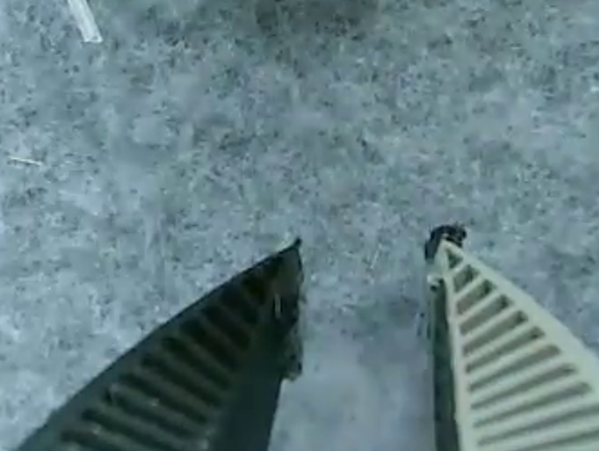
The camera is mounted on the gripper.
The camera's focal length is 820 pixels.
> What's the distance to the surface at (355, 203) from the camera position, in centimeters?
13.5
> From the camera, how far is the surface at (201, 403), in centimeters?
10.0
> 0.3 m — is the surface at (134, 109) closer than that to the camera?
yes
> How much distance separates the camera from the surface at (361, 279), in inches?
5.3
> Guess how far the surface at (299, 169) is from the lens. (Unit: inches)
5.4
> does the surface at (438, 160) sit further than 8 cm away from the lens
yes
